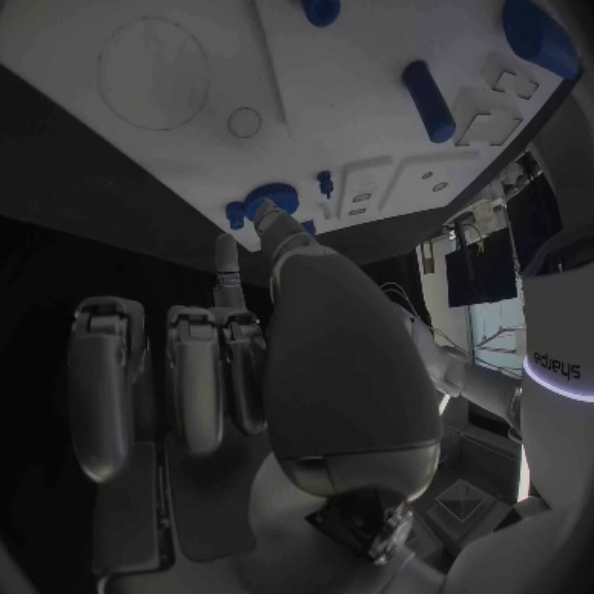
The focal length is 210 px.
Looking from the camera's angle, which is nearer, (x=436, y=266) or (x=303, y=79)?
(x=303, y=79)

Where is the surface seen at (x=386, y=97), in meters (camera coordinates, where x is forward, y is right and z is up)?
(0.100, 0.059, 0.098)

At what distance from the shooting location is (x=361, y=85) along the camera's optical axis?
0.09 m

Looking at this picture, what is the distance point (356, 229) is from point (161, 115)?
13.69 inches

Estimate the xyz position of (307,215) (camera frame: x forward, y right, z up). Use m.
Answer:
(0.275, 0.016, 0.089)

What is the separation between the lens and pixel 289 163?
167 mm

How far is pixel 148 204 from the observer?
165 millimetres

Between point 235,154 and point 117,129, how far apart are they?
0.09m

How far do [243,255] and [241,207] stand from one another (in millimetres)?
182

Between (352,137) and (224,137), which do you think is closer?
(224,137)

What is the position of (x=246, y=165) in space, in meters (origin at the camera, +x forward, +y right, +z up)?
(0.156, -0.041, 0.090)

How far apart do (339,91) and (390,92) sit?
3.4cm

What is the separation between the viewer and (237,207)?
0.660 feet

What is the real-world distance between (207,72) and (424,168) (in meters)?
0.22

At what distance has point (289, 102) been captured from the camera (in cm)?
9.8

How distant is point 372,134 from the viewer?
148 mm

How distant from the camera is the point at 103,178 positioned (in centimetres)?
11.0

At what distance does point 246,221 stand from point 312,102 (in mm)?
167

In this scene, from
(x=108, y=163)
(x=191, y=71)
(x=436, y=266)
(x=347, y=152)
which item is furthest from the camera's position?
(x=436, y=266)

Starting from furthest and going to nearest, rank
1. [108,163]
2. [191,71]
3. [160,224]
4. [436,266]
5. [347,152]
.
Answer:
[436,266] → [160,224] → [347,152] → [108,163] → [191,71]

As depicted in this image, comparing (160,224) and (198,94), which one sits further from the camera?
(160,224)

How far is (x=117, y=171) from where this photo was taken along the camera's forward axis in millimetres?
111

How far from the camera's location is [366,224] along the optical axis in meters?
0.36
